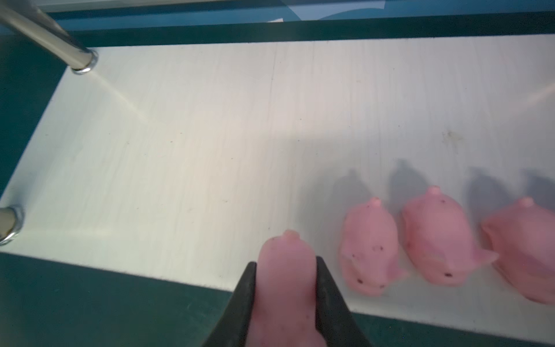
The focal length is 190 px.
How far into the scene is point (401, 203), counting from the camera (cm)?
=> approximately 13.1 centimeters
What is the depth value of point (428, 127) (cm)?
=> approximately 14.4 centimeters
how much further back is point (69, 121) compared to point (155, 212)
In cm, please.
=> approximately 3.6 centimeters
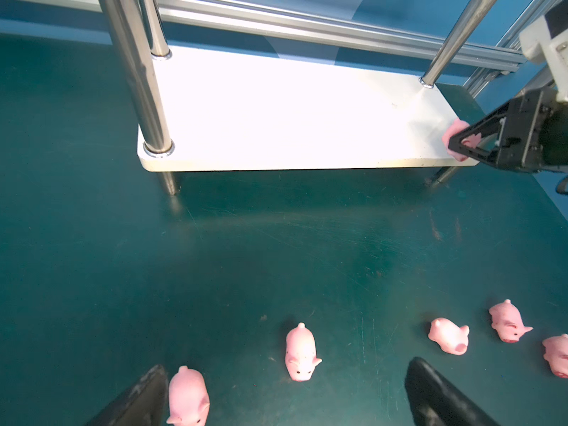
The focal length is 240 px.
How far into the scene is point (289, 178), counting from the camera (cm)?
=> approximately 36.0 centimeters
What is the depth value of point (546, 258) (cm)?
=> approximately 40.3 centimeters
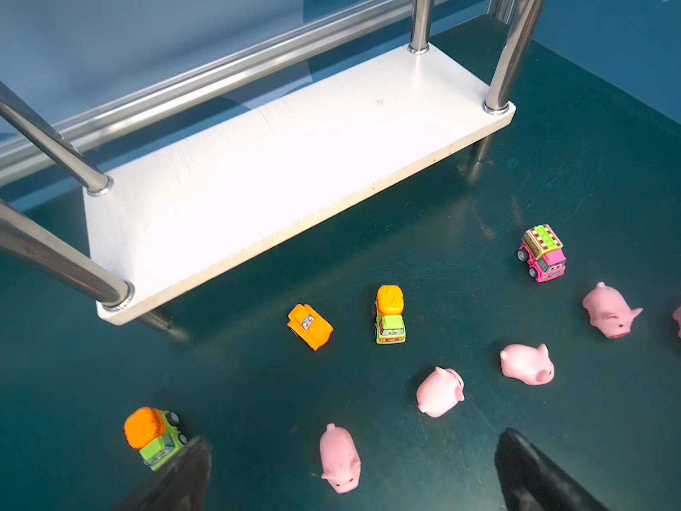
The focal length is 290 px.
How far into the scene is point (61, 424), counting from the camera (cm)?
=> approximately 28.5 centimeters
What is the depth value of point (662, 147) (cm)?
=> approximately 38.2 centimeters
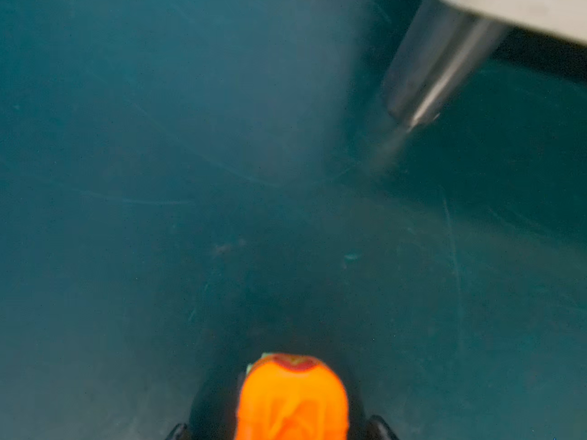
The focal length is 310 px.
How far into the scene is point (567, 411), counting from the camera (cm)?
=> approximately 10.2 centimeters
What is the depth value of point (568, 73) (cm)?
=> approximately 13.2 centimeters
